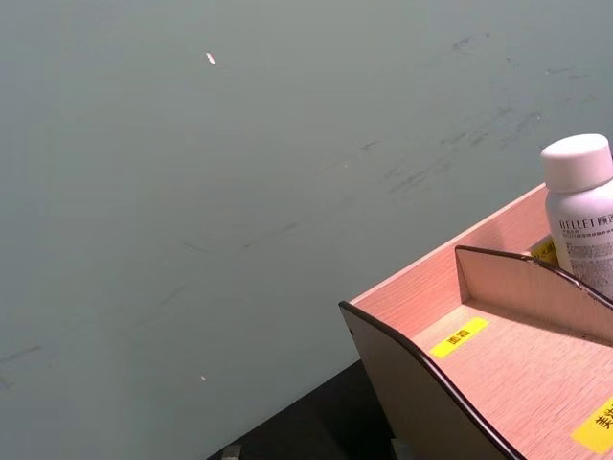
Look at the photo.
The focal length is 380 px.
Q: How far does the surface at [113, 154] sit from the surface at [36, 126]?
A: 2 in
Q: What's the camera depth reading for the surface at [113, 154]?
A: 13 in
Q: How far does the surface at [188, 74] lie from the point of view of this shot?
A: 13 in
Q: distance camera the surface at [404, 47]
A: 15 in
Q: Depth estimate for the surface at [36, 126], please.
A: 12 in
